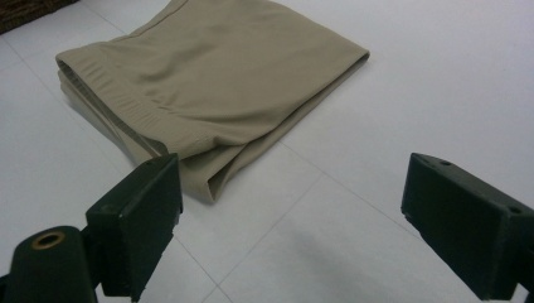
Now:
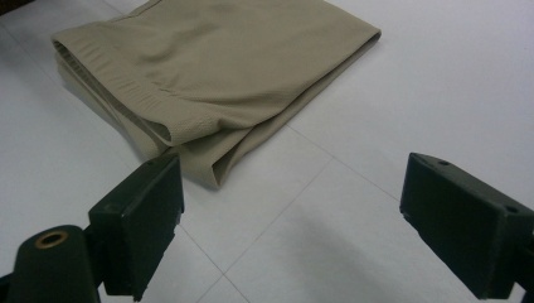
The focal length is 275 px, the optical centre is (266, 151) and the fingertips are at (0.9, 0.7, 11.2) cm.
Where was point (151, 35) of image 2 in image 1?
[151, 55]
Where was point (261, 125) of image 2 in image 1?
[254, 142]
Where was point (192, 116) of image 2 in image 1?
[189, 134]
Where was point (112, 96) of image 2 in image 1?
[113, 114]
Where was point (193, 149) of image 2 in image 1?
[190, 165]
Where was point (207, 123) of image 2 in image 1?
[203, 140]
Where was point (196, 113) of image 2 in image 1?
[193, 131]
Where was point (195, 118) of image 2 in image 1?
[192, 135]
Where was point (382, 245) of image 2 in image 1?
[368, 258]
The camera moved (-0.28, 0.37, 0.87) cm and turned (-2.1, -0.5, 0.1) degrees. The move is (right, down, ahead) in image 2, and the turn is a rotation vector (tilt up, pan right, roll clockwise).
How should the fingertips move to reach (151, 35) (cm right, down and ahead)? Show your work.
In image 1: (151, 55)
Lens distortion: small
With the camera's turn undone = (151, 55) rotated by (2.1, 0.5, -0.1) degrees = (152, 44)
Disparity in y = 44 - 35 = 9 px, too small to triangulate
Depth ≈ 21.9 cm
Right of the camera = (x - centre x) * depth / focal length = (151 - 266) * 21.9 / 275 = -9.2 cm
Down from the camera = (y - centre y) * depth / focal length = (35 - 151) * 21.9 / 275 = -9.2 cm
From the fingertips = (right, down, depth) - fingertips = (-9.2, -9.2, 21.9) - (0.9, 0.7, 11.2) = (-10.1, -9.9, 10.7) cm
Is that point where the fingertips would close? no
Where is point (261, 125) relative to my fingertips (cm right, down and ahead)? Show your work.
In image 1: (254, 142)
Lens distortion: small
With the camera's turn undone = (254, 142) rotated by (2.1, 0.5, -0.1) degrees = (256, 132)
Disparity in y = 132 - 125 = 7 px, too small to triangulate
Depth ≈ 18.0 cm
Right of the camera = (x - centre x) * depth / focal length = (261 - 266) * 18.0 / 275 = -0.3 cm
Down from the camera = (y - centre y) * depth / focal length = (125 - 151) * 18.0 / 275 = -1.7 cm
From the fingertips = (right, down, depth) - fingertips = (-0.3, -1.7, 18.0) - (0.9, 0.7, 11.2) = (-1.2, -2.4, 6.8) cm
Is that point where the fingertips would close? no
